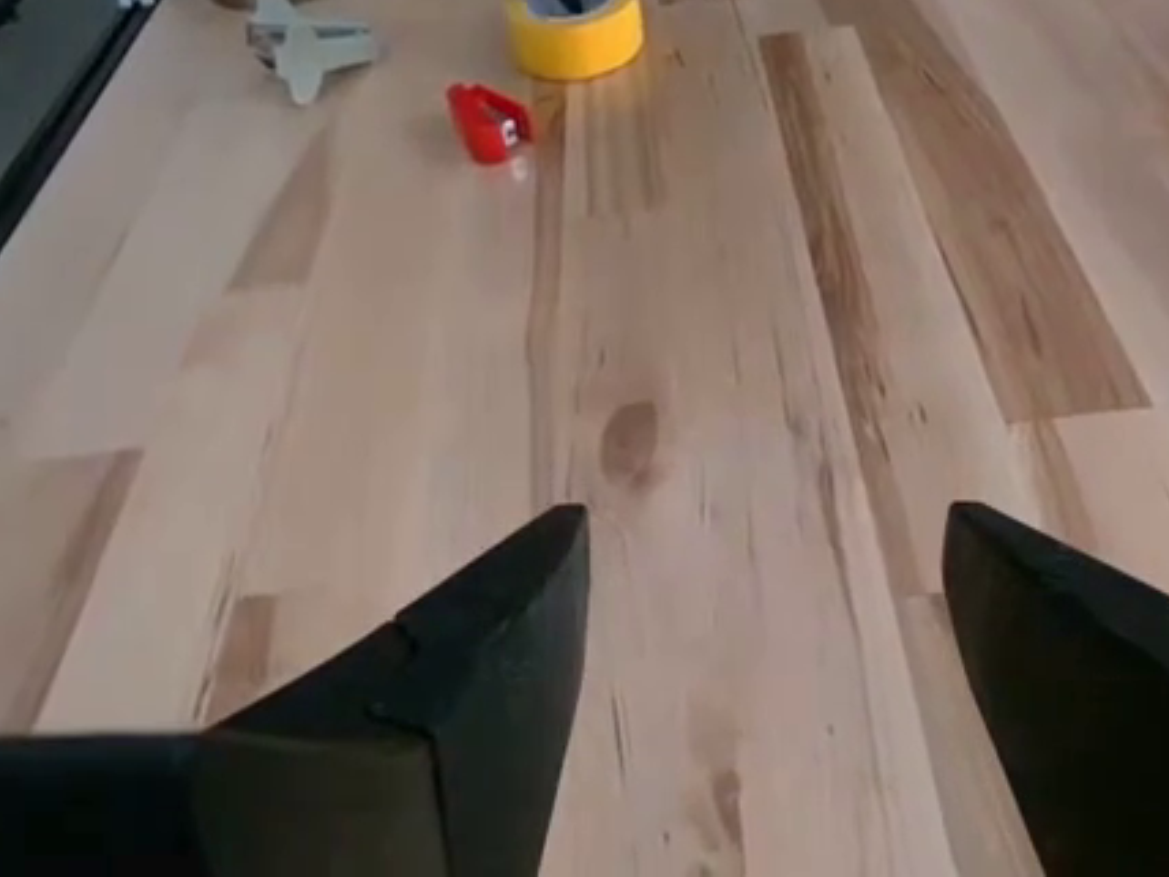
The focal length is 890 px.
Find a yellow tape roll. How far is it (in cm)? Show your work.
Location: (585, 45)
Edge pixels: (515, 48), (639, 6)
Size in pixels = √((639 − 515)² + (48 − 6)²) = 131 px
True size ≈ 5.9 cm
Distance from the camera = focal length × true size / size in pixels = 890 × 5.9 / 131 = 40.1 cm
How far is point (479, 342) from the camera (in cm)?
29.7
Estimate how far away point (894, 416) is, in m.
0.263
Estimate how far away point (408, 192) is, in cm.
35.4
